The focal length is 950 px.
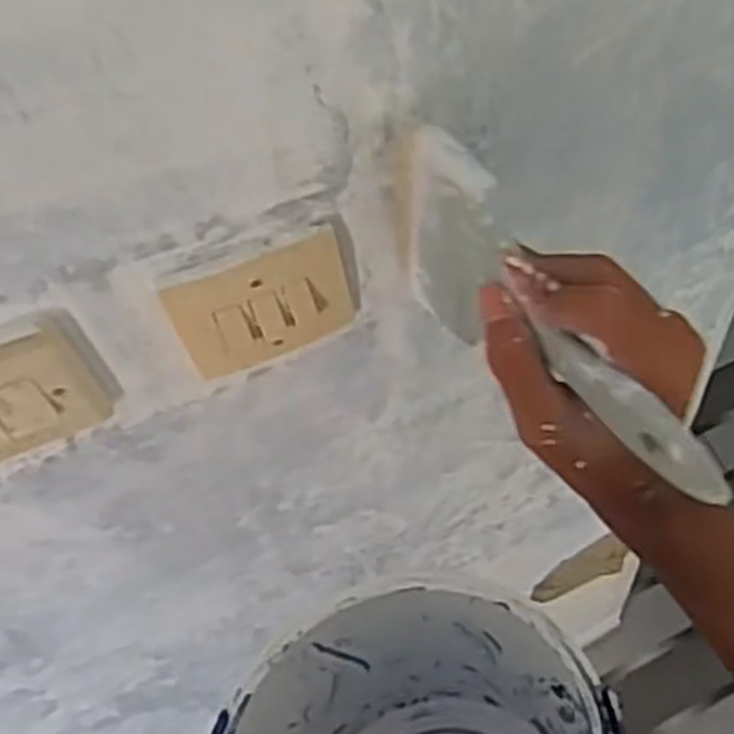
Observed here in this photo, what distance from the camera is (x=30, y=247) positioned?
1.268 ft

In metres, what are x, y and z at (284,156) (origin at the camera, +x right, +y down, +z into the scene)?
(-0.032, -0.086, 0.393)

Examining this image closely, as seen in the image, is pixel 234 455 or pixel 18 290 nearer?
pixel 18 290

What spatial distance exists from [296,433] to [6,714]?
0.333 meters

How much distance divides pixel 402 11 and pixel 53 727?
0.663m

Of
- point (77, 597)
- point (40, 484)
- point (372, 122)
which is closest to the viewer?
point (372, 122)

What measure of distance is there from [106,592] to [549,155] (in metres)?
0.403

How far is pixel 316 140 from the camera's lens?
390mm

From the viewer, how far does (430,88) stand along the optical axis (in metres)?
0.388

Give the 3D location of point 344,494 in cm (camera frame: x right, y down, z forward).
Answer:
(-1.2, 8.8, 68.1)

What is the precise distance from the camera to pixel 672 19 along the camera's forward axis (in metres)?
0.405

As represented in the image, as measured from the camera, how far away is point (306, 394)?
0.553m

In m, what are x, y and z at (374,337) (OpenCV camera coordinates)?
(0.006, -0.017, 0.528)

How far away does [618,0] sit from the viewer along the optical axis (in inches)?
15.08

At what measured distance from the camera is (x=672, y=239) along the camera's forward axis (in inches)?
22.53

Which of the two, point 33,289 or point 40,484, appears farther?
point 40,484

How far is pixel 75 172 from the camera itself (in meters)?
0.363

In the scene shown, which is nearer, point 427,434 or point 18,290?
point 18,290

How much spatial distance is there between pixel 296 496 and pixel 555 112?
329 millimetres

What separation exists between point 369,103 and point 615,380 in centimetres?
14.9

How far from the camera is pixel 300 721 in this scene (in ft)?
1.526

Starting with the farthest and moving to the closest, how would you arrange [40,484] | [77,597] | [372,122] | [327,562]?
[327,562] > [77,597] > [40,484] > [372,122]

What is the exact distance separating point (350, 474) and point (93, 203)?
1.060ft
